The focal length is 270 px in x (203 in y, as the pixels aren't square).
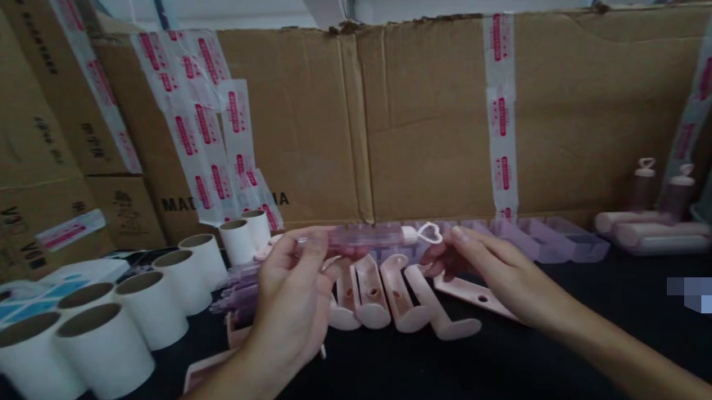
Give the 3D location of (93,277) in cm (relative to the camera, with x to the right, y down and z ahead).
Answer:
(-38.2, 14.5, 44.1)

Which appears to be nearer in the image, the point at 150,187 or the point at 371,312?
the point at 371,312

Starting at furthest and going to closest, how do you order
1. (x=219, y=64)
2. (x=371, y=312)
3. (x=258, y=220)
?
(x=258, y=220) > (x=219, y=64) > (x=371, y=312)

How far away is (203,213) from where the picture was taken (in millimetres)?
529

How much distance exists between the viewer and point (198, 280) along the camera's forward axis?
15.34 inches

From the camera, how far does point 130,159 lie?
1.526 ft

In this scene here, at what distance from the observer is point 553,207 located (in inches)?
19.88

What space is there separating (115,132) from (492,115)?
0.628m

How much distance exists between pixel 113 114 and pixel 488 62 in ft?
1.995

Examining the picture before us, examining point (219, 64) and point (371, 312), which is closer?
point (371, 312)

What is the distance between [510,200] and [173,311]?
0.548 metres

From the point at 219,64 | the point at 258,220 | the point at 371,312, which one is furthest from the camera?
the point at 258,220

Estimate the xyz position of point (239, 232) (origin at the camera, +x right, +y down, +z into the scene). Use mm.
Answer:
(-189, 68, 465)

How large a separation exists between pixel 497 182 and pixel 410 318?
338 millimetres

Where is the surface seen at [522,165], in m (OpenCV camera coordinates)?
(0.306, -0.084, 0.464)

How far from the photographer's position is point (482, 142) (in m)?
0.445

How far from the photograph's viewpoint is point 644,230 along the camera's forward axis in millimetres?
417

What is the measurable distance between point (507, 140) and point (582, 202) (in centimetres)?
23.2

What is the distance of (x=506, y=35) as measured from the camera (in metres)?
0.347

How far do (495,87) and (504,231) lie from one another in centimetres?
35.2

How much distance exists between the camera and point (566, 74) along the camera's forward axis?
381 mm

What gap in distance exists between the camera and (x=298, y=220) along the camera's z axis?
0.527 meters
